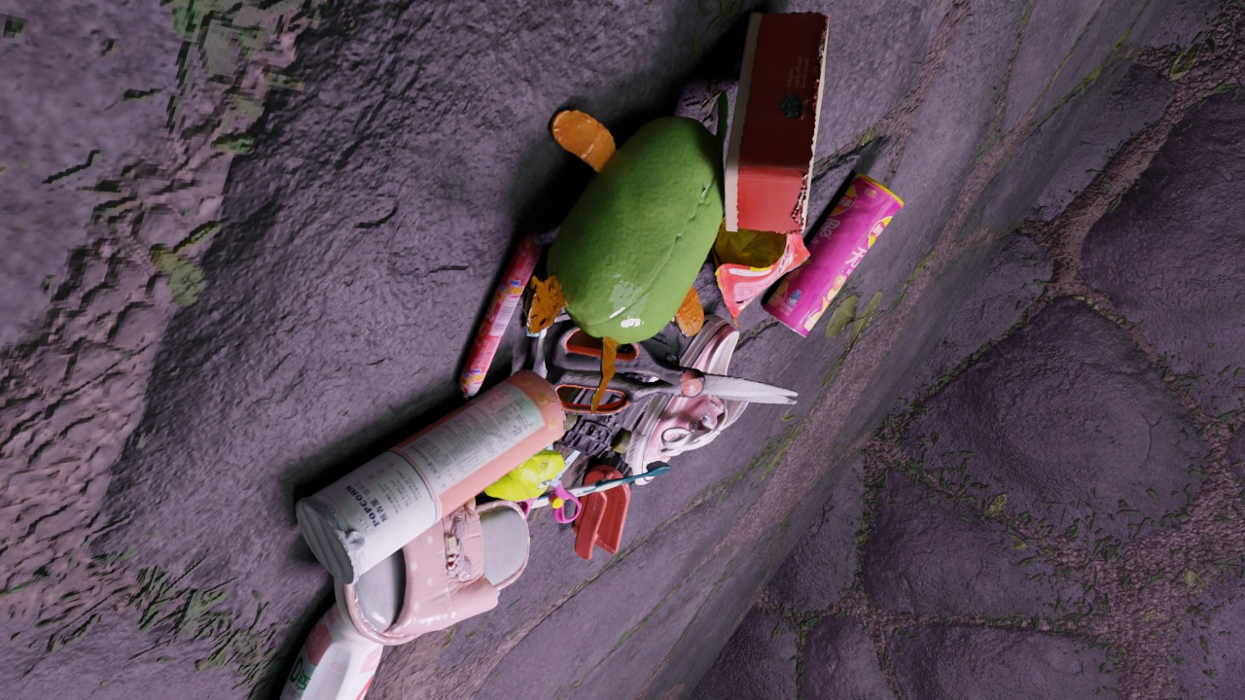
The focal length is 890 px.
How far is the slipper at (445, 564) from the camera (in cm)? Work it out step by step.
Opposite edges: (356, 629), (528, 524)
Real size across the view ≈ 17.8 cm
Apparent size = √((528 - 356)² + (629 - 524)²) = 202 px
Depth = focal length · real size / apparent size = 890 · 17.8 / 202 = 78.4 cm
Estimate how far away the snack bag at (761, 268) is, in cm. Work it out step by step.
Opposite edges: (736, 231), (736, 323)
Real size across the view ≈ 10.2 cm
Apparent size = 323 - 231 = 92 px
Depth = focal length · real size / apparent size = 890 · 10.2 / 92 = 98.7 cm
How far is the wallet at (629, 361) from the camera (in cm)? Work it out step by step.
Opposite edges: (552, 346), (678, 383)
Real size across the view ≈ 12.3 cm
Apparent size = √((678 - 552)² + (383 - 346)²) = 131 px
Depth = focal length · real size / apparent size = 890 · 12.3 / 131 = 83.6 cm
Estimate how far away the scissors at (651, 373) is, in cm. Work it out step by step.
Opposite edges: (538, 338), (795, 403)
Real size across the view ≈ 22.7 cm
Apparent size = √((795 - 538)² + (403 - 338)²) = 265 px
Depth = focal length · real size / apparent size = 890 · 22.7 / 265 = 76.2 cm
